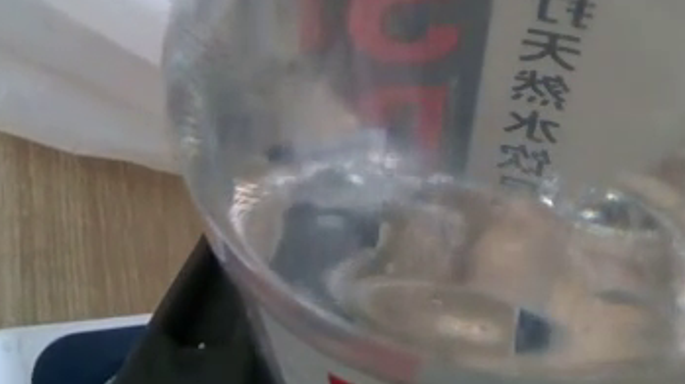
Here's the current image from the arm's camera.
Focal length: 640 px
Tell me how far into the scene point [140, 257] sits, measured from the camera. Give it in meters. 0.256m
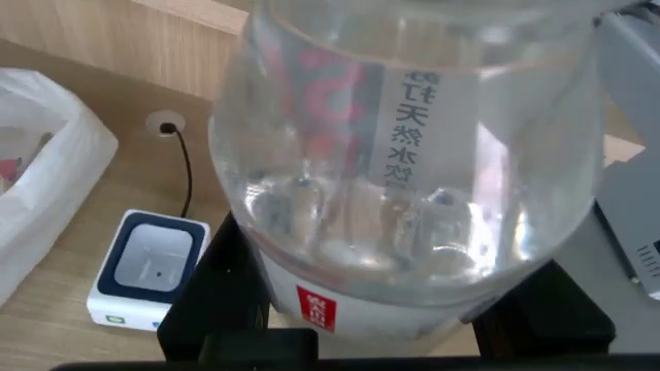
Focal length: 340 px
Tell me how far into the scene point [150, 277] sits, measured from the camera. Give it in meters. 0.377m
